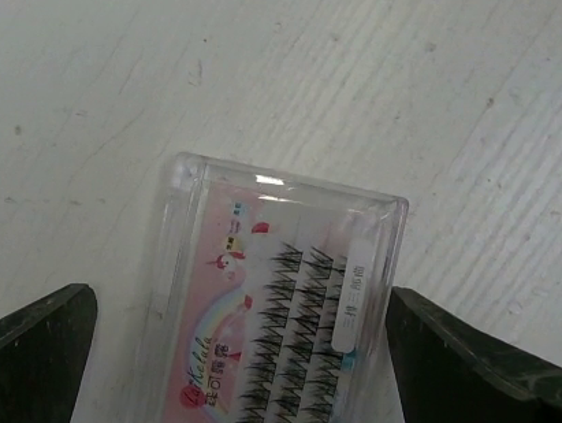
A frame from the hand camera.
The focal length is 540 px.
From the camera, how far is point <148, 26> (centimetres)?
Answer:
15.5
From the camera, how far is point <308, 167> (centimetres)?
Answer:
15.5
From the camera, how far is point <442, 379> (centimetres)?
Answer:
10.5
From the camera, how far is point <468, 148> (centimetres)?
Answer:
15.6
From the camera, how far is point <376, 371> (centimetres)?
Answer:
15.5
